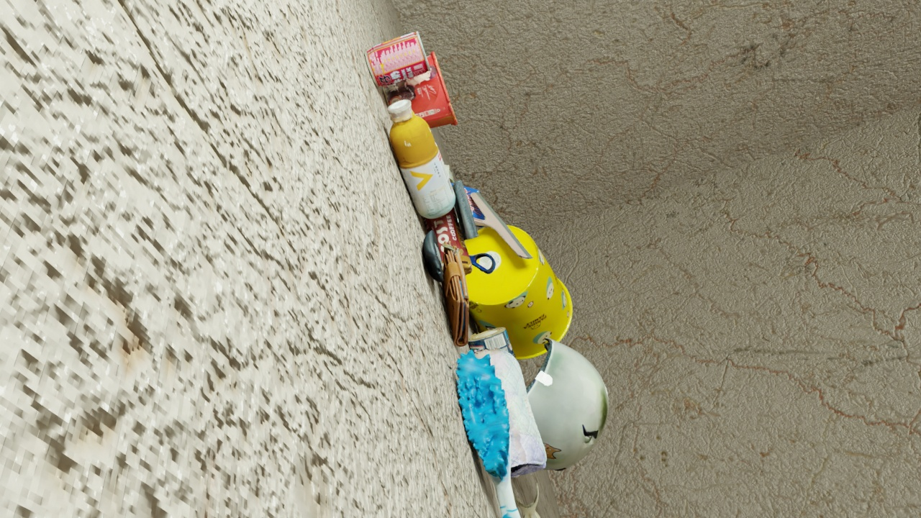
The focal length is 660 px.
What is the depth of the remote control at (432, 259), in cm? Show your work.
Opposite edges: (428, 231), (440, 282)
Actual span across the view ≈ 7.7 cm
Span in the image = √((440 - 428)² + (282 - 231)²) = 52 px
Distance from the camera = focal length · actual span / span in the image = 660 · 7.7 / 52 = 97.7 cm
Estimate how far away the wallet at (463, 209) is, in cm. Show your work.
Opposite edges: (456, 180), (472, 238)
Actual span across the view ≈ 10.2 cm
Span in the image = √((472 - 456)² + (238 - 180)²) = 60 px
Distance from the camera = focal length · actual span / span in the image = 660 · 10.2 / 60 = 112.2 cm
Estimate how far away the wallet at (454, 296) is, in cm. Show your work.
Opposite edges: (449, 246), (461, 346)
Actual span across the view ≈ 15.3 cm
Span in the image = √((461 - 449)² + (346 - 246)²) = 101 px
Distance from the camera = focal length · actual span / span in the image = 660 · 15.3 / 101 = 100.0 cm
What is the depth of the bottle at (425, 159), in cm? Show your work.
Opposite edges: (396, 100), (443, 216)
Actual span across the view ≈ 19.4 cm
Span in the image = √((443 - 396)² + (216 - 100)²) = 125 px
Distance from the camera = focal length · actual span / span in the image = 660 · 19.4 / 125 = 102.4 cm
